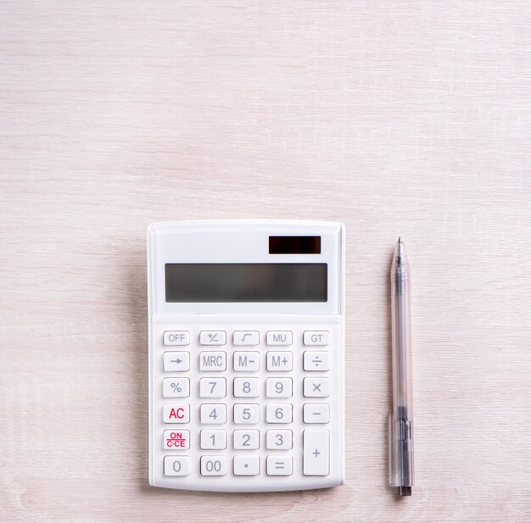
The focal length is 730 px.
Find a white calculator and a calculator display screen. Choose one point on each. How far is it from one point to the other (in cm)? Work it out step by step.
White calculator: pixel (247, 355), depth: about 39.9 cm
Calculator display screen: pixel (246, 282), depth: about 40.4 cm
Gap across the image: about 4.0 cm
Depth gap = 40.4 - 39.9 = 0.5 cm
Distance = sqrt(gap across the image^2 + depth gap^2) = sqrt(4.0^2 + 0.5^2) = 4.0 cm
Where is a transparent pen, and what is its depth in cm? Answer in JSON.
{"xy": [401, 375], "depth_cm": 40.8}
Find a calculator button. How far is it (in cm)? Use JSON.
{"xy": [315, 453], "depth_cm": 39.8}
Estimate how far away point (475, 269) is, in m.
0.419
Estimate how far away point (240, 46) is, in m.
0.419
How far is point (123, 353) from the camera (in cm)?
41.5
